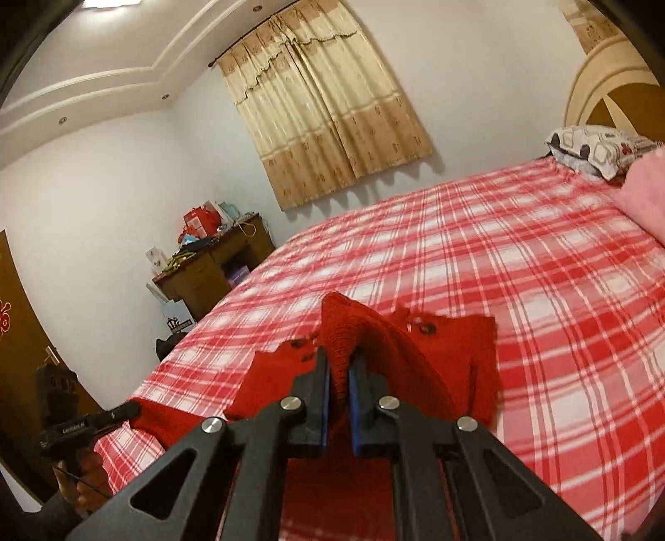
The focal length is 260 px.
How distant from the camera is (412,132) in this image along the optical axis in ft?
5.162

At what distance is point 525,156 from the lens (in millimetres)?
1347

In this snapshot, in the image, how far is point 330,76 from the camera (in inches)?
59.16

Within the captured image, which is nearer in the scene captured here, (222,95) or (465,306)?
(465,306)

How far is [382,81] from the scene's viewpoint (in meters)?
1.416

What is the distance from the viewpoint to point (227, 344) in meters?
0.605

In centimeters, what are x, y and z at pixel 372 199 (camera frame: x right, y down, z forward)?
(30.1, -71.6, 202.5)

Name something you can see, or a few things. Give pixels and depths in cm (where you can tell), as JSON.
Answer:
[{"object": "pink blanket", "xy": [644, 187]}, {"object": "cluttered brown wooden dresser", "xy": [216, 266], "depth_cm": 191.9}]

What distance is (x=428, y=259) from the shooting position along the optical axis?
1.746ft

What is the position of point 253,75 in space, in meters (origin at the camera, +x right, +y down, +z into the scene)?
(-0.738, -1.883, 1.616)

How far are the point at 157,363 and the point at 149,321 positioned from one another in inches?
14.32

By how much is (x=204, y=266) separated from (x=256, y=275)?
102.2 centimetres

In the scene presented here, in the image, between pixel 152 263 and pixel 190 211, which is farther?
pixel 190 211

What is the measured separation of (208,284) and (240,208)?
1071 mm

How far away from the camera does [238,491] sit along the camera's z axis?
0.140ft

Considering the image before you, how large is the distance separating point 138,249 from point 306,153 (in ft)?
5.574

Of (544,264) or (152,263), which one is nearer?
(544,264)

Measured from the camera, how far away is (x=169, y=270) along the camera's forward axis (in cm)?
163.9
